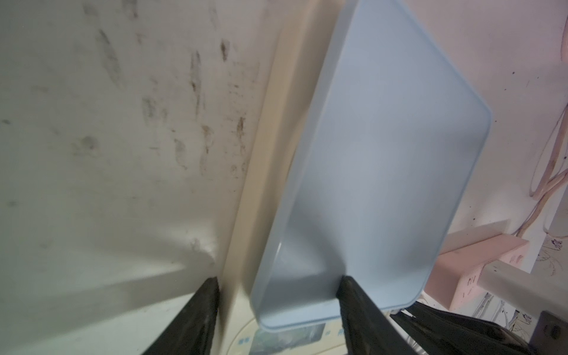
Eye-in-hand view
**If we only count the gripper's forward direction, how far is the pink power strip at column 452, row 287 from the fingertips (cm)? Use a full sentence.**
Ignoring sideways offset, the pink power strip at column 452, row 287 is ahead of the fingertips along the gripper's pointing direction by 6.2 cm.

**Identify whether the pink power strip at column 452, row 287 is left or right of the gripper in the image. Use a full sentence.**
Relative to the gripper, the pink power strip at column 452, row 287 is on the right.

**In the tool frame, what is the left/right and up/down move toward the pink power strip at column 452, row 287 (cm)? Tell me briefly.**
You'd move 16.5 cm right and 8.9 cm down.

